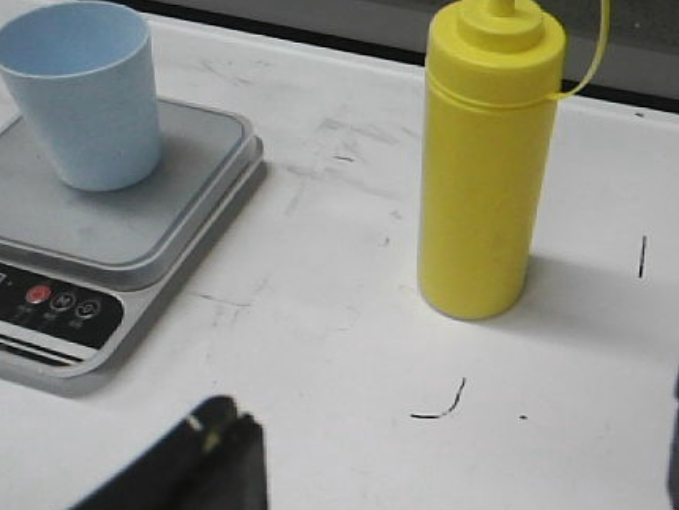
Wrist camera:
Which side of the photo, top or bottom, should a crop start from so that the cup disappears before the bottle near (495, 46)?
Bottom
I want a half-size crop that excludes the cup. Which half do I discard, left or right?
Left
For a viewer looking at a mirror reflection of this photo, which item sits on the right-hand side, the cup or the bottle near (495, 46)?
The cup
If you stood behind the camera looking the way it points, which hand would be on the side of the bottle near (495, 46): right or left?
Right
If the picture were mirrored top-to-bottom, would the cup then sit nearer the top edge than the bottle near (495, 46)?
Yes
